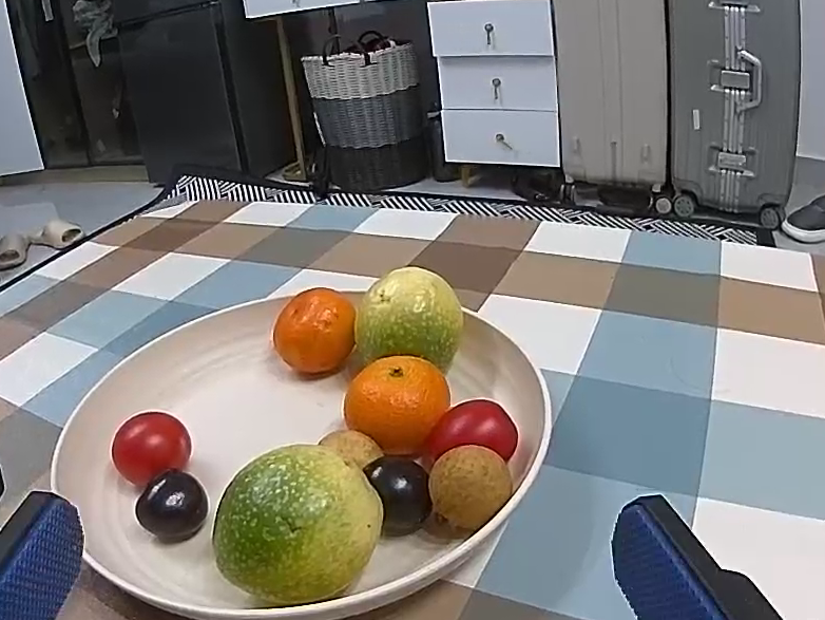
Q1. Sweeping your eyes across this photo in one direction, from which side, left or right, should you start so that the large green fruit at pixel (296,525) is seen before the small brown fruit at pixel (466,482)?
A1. Left.

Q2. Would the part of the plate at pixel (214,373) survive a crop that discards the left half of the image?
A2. No.

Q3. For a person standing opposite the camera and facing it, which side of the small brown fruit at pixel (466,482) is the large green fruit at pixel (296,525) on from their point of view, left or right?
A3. Right.

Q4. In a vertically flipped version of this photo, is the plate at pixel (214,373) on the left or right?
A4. Left.

